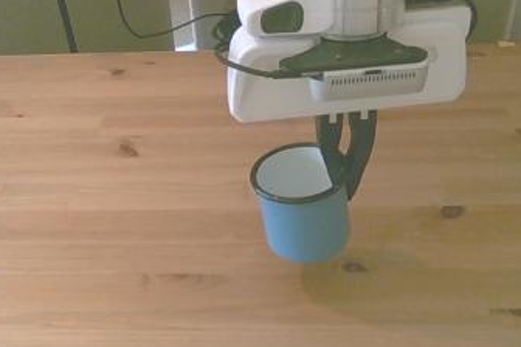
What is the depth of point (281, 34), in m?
0.458
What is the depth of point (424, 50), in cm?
49.0
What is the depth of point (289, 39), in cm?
45.8
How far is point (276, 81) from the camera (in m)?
0.483
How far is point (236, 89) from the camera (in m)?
0.478
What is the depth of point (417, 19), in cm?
47.8
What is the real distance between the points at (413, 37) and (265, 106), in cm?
12.8
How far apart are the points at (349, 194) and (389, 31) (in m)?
0.157
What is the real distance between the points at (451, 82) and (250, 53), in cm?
17.1
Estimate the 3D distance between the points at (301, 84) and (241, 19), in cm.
7.4
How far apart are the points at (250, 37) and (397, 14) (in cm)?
11.1
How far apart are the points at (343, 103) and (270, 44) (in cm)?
8.5
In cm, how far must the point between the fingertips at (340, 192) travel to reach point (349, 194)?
1.4
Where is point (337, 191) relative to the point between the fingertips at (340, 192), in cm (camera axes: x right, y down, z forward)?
-0.5, -0.4, -1.5
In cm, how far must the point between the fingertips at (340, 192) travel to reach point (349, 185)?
2.0
